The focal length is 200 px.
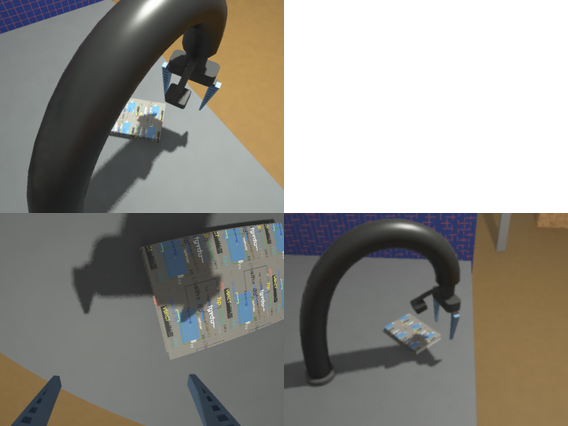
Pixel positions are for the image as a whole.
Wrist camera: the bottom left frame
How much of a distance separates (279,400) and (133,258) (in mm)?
349

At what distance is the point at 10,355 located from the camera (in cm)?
20.8

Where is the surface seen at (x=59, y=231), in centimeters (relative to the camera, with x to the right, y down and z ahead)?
(-8.1, -8.8, 17.6)

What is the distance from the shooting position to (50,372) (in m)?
0.220

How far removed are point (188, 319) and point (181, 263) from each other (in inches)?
2.20

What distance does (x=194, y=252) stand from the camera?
179mm

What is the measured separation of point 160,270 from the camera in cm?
18.1

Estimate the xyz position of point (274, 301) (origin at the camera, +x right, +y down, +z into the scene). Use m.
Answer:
(0.161, -0.021, 0.204)

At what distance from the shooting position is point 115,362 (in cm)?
22.5

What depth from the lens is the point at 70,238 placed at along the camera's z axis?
17.9 centimetres

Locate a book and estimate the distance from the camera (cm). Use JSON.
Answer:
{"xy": [218, 286], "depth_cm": 19.1}

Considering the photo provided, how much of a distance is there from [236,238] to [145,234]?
9.4cm

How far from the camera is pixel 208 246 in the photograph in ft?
0.585

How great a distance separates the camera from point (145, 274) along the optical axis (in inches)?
7.84
